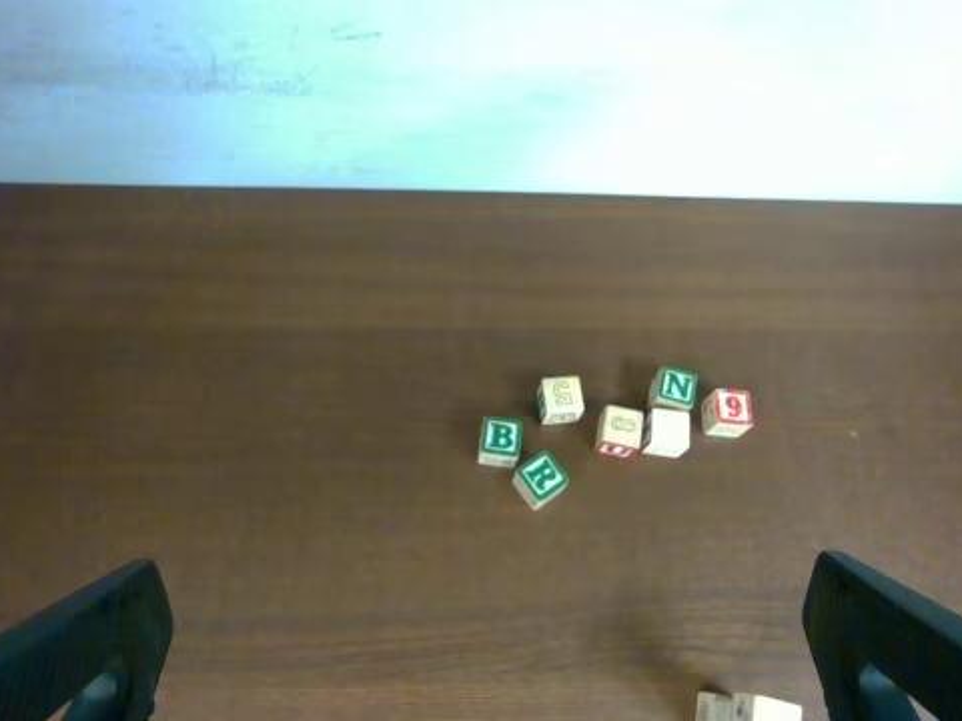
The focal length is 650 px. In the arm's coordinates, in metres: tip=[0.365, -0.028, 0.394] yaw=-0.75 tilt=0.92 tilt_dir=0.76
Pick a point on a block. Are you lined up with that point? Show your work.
Block: pixel (502, 429)
Spot straight below the gripper: (450, 665)
Gap right in the image ≈ 0.033 m
Gap up in the image ≈ 0.165 m
Image right, in the arm's axes = (cos(yaw), sin(yaw)) = (cos(-0.75), sin(-0.75)) = (0.732, -0.682)
Image up, in the arm's axes = (-sin(yaw), cos(yaw)) = (0.682, 0.732)
Move = gap right × image right + gap up × image up = 0.033 × (0.732, -0.682) + 0.165 × (0.682, 0.732) = (0.137, 0.098) m
New position = tip + move = (0.365, -0.028) + (0.137, 0.098) = (0.502, 0.070) m
Length of the move = √(0.137² + 0.098²) = 0.168 m
Lined up (within 0.02 m)? 0.168 ≥ 0.02, so no
